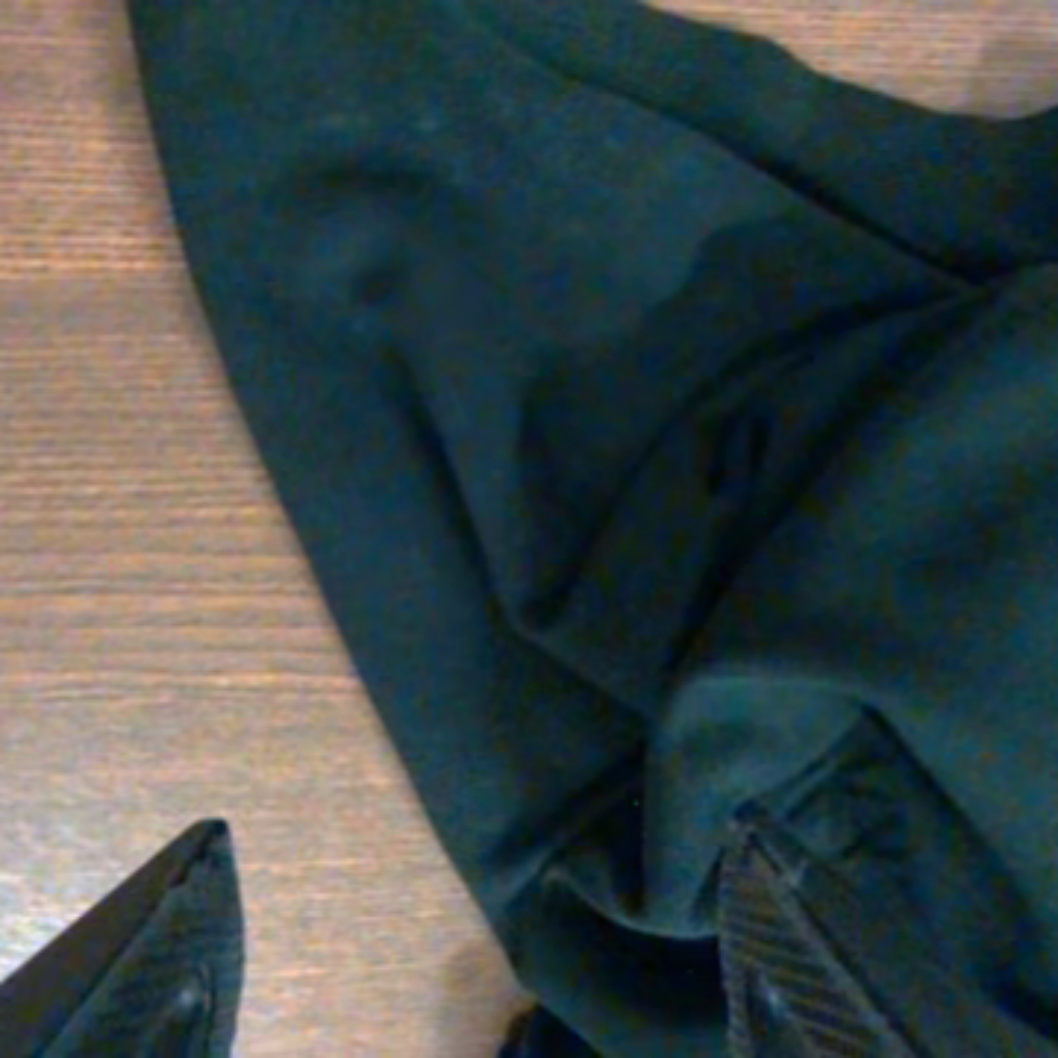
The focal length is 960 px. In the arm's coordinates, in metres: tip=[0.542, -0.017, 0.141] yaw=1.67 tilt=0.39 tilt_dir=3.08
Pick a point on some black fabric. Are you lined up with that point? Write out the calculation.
Black fabric: pixel (821, 298)
Spot straight below the gripper: (444, 624)
Offset right in the picture ~ 0.094 m
Offset up in the picture ~ 0.082 m
Picture right, in the arm's axes = (cos(yaw), sin(yaw)) = (cos(1.67), sin(1.67)) = (-0.099, 0.995)
Picture up, in the arm's axes = (-sin(yaw), cos(yaw)) = (-0.995, -0.099)
Move = offset right * picture right + offset up * picture up = 0.094 * (-0.099, 0.995) + 0.082 * (-0.995, -0.099) = (-0.091, 0.085) m
Target = tip + move = (0.542, -0.017) + (-0.091, 0.085) = (0.451, 0.068) m
Length of the move = sqrt((-0.091)**2 + 0.085**2) = 0.125 m
Lined up (within 0.02 m)? 0.125 >= 0.02, so no
